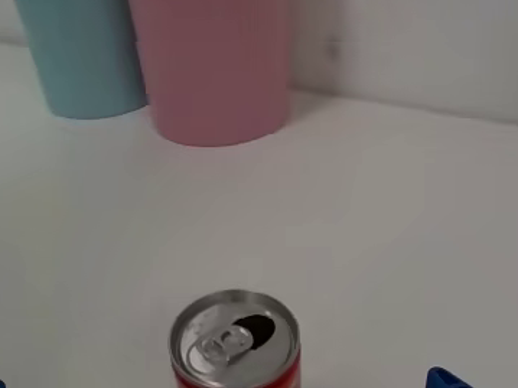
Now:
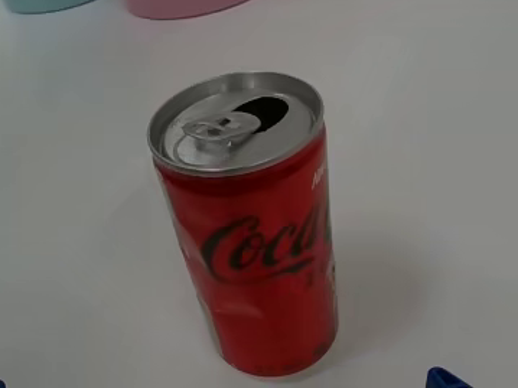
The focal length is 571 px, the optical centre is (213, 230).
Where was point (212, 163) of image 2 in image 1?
[214, 374]
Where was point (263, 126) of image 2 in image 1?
[254, 344]
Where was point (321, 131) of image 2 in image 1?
[296, 357]
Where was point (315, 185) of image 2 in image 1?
out of view
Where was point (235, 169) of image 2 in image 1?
[230, 387]
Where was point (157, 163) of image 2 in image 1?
[173, 364]
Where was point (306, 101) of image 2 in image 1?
[289, 322]
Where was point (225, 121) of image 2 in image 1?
[227, 334]
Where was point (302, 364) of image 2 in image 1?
out of view
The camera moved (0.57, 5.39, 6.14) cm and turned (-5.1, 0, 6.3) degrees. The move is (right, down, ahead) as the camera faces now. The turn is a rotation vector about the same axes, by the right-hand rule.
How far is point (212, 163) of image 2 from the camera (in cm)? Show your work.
In image 1: (214, 374)
Lens distortion: small
With the camera's turn undone = (214, 374) rotated by (5.1, 0, -6.3) degrees = (227, 320)
Disparity in y = 320 − 163 = 157 px
Pixels from centre = 320 − 230 = 90 px
Depth = (focal length × move down − pixels from centre × move ahead) ÷ disparity = (571 × 5.39 − 90 × 6.14) ÷ 157 = (3077.69 − 552.6) ÷ 157 = 2525.09 ÷ 157 = 16.1 cm
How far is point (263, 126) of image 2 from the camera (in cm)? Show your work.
In image 1: (254, 344)
Lens distortion: small
With the camera's turn undone = (254, 344) rotated by (5.1, 0, -6.3) degrees = (263, 287)
Disparity in y = 287 − 126 = 161 px
Pixels from centre = 287 − 230 = 57 px
Depth = (focal length × move down − pixels from centre × move ahead) ÷ disparity = (571 × 5.39 − 57 × 6.14) ÷ 161 = (3077.69 − 349.98) ÷ 161 = 2727.71 ÷ 161 = 16.9 cm
